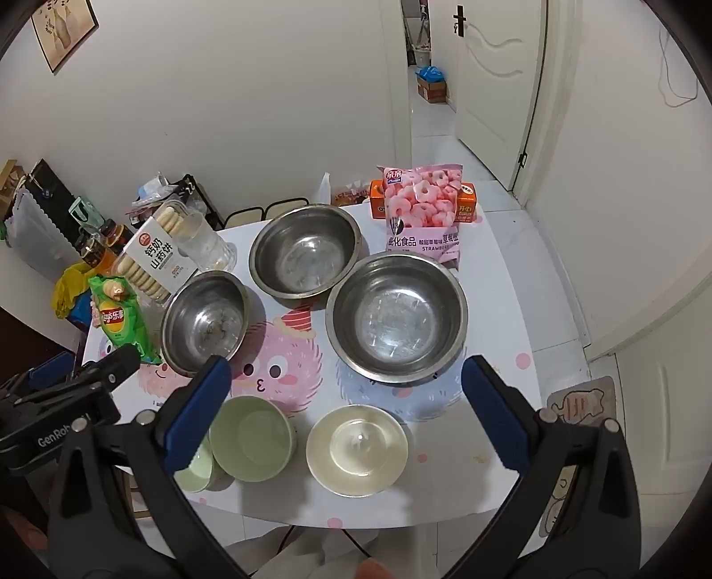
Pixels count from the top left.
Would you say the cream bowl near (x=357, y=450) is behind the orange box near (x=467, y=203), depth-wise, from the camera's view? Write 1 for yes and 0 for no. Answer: 0
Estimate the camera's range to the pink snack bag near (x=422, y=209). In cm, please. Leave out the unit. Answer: 37.0
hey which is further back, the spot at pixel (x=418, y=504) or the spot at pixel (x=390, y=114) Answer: spot at pixel (x=390, y=114)
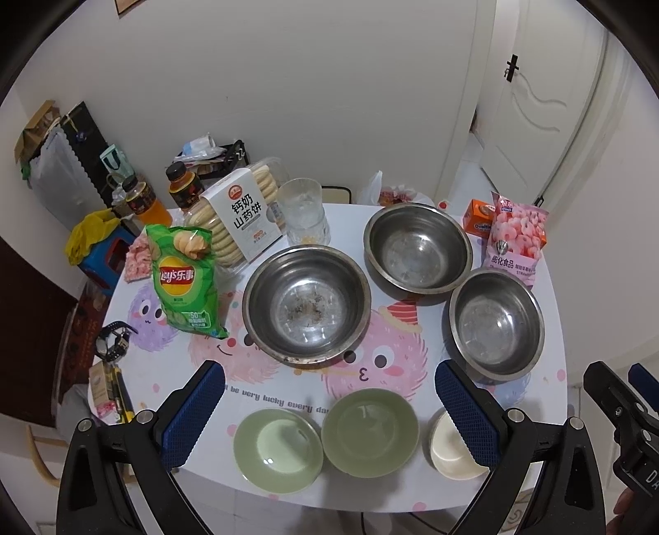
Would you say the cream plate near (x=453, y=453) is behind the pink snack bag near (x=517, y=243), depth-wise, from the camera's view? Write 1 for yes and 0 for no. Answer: 0
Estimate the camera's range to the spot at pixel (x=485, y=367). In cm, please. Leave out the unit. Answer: 32.6
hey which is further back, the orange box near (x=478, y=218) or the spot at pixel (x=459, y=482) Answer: orange box near (x=478, y=218)
